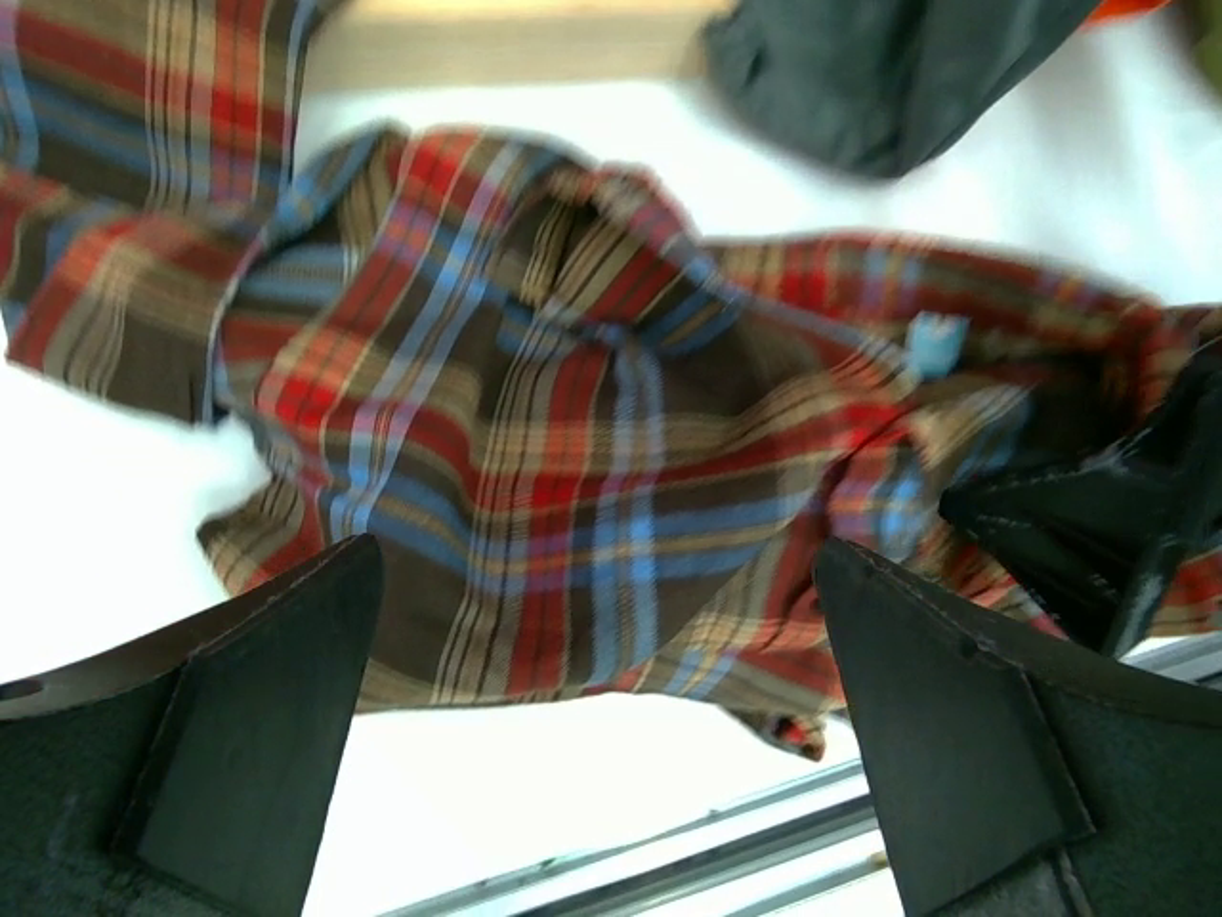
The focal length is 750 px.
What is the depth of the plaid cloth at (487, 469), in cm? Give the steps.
True size ≈ 21.2 cm
Endpoints: (402, 707), (598, 164)
Apparent size = √((598 − 402)² + (707 − 164)²) = 577 px
Depth = focal length × true size / apparent size = 750 × 21.2 / 577 = 27.6 cm
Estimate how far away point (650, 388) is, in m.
0.293
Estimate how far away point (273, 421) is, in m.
0.265
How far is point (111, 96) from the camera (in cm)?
28.7
